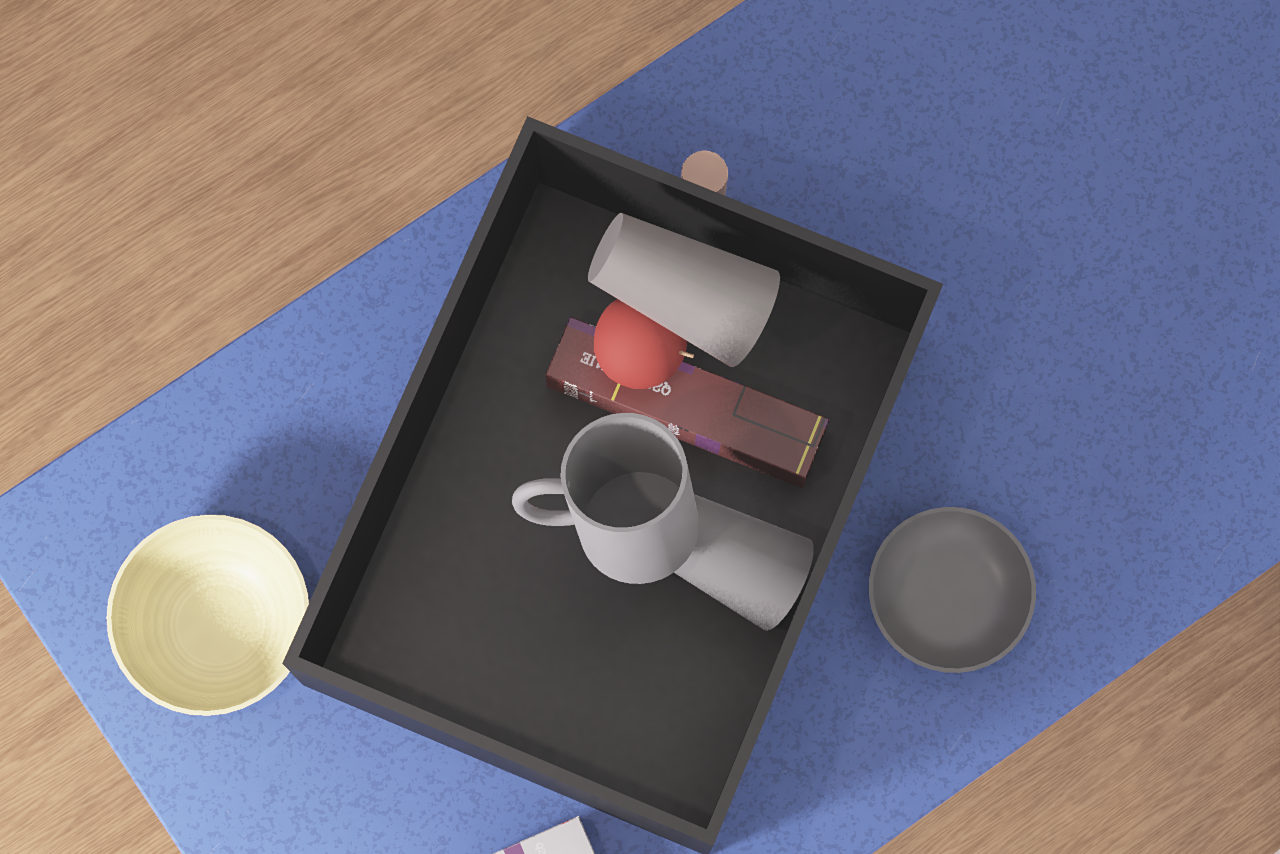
Q1. I need to know if the cup near (686, 286) is closer than 10 ft to the camera. Answer yes or no.
A1. Yes

Q2. How far into the scene is the bowl near (952, 589), counting from the camera? Use feet.
A2. Approximately 6.2 ft

Q3. Estimate the real-world distance between point (193, 562) and the cup near (686, 286). Use feet.
A3. Approximately 1.3 ft

